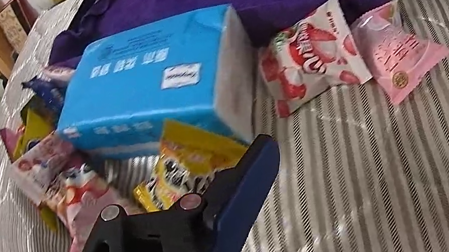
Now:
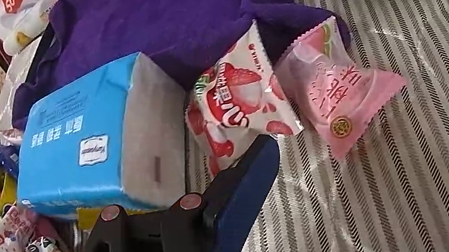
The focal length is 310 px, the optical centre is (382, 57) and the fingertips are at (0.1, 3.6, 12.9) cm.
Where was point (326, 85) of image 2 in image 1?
[392, 46]
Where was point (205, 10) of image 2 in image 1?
out of view
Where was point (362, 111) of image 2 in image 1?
[416, 69]
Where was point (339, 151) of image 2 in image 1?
[396, 98]
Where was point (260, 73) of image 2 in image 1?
[335, 34]
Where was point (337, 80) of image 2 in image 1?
[401, 43]
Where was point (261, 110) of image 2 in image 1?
[336, 61]
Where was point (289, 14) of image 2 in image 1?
out of view
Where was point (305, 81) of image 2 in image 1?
[371, 44]
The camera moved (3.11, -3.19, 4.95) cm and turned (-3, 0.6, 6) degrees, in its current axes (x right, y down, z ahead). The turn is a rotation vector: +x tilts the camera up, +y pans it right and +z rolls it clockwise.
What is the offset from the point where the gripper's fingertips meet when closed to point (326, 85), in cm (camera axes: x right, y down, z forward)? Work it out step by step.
In image 1: (392, 46)
Lens distortion: small
With the camera's turn undone = (392, 46) rotated by (3, -0.6, -6) degrees = (387, 29)
Parallax in x = 387 − 326 = 61 px
Pixels from centre = 387 − 382 = 5 px
Depth = (focal length × move right − pixels from centre × move ahead) ÷ parallax = (310 × 3.11 − 5 × 4.95) ÷ 61 = (964.1 − 24.75) ÷ 61 = 939.35 ÷ 61 = 15.4 cm
Right of the camera = (x − centre x) × depth ÷ focal length = (326 − 382) × 15.4 ÷ 310 = -2.8 cm
Down from the camera = (y − centre y) × depth ÷ focal length = (85 − 57) × 15.4 ÷ 310 = 1.4 cm
Offset = (right, down, depth) − fingertips = (-2.8, 1.4, 15.4) − (0.1, 3.6, 12.9) = (-2.9, -2.2, 2.5) cm
Would closing now pinch that exact spot? no
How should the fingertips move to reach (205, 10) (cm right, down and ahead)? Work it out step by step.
In image 1: out of view, so can't triangulate
Depth ≈ 21.6 cm
Right of the camera ≈ -14.2 cm
Down from the camera ≈ -3.7 cm
Offset = (right, down, depth) − fingertips = (-14.2, -3.7, 21.6) − (0.1, 3.6, 12.9) = (-14.3, -7.3, 8.7) cm
Would closing now pinch that exact spot? no
